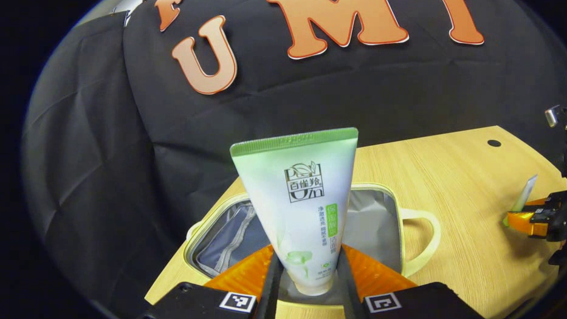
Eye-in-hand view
What's the straight distance from point (453, 191) over to point (408, 192)? Answer in centimeters. -> Approximately 12.6 cm
Could you check which is nearer to the camera, point (282, 65) or point (464, 172)? -> Point (464, 172)
Give me the depth of point (280, 17). Answer in centimeters. -> Approximately 44.5 cm
